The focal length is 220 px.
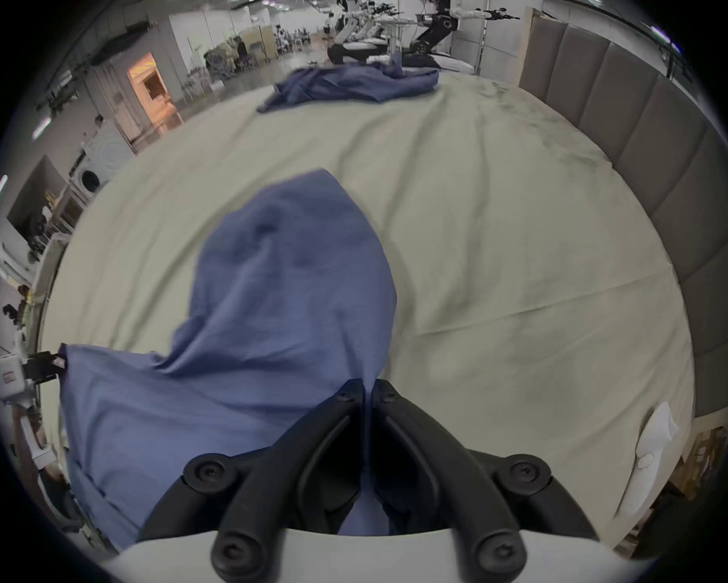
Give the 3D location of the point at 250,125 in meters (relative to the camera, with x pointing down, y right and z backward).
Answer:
(-0.288, -0.198, -0.280)

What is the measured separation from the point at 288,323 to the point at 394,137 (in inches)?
9.02

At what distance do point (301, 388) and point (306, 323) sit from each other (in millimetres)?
39

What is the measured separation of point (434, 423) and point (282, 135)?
341 millimetres

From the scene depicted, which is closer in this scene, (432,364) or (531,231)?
(432,364)

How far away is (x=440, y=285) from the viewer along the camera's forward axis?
0.14 m

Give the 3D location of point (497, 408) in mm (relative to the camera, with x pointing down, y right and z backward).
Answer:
(71, 82, -107)

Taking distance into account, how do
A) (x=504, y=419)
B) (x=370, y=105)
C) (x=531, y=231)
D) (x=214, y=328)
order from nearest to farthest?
1. (x=504, y=419)
2. (x=214, y=328)
3. (x=531, y=231)
4. (x=370, y=105)

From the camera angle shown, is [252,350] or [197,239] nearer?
[252,350]

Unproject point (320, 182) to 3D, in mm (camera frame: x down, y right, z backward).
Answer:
(-88, -36, -164)

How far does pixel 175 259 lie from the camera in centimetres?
16.8

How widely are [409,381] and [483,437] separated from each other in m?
0.06

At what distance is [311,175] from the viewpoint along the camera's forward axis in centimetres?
16.9

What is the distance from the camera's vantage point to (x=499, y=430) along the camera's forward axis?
102mm

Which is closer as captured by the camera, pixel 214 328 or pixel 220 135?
pixel 214 328

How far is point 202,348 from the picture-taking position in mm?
120

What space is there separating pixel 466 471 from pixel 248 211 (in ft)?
0.66

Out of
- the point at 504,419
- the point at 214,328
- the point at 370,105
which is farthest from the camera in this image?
the point at 370,105

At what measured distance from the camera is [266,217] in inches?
5.98

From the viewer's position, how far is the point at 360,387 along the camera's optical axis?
98 millimetres

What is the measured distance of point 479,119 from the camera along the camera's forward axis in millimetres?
246

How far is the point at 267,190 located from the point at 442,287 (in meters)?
0.16

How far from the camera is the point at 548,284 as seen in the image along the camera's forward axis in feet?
0.44
